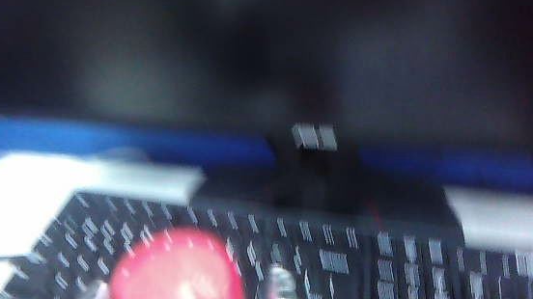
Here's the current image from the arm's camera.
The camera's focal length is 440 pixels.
Operator: If the robot was trying to centre the monitor at (364, 10), did its aim overshoot to the right? Format: JSON
Robot: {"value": "no"}
Operator: Does the monitor at (364, 10) fall inside the left half of the frame? Format: JSON
Robot: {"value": "no"}
